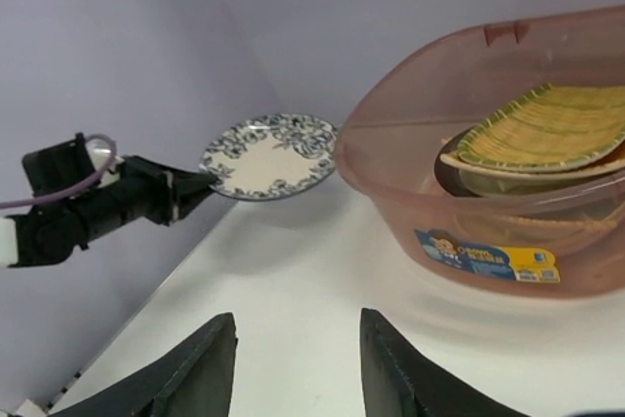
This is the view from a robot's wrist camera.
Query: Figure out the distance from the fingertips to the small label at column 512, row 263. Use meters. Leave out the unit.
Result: 0.388
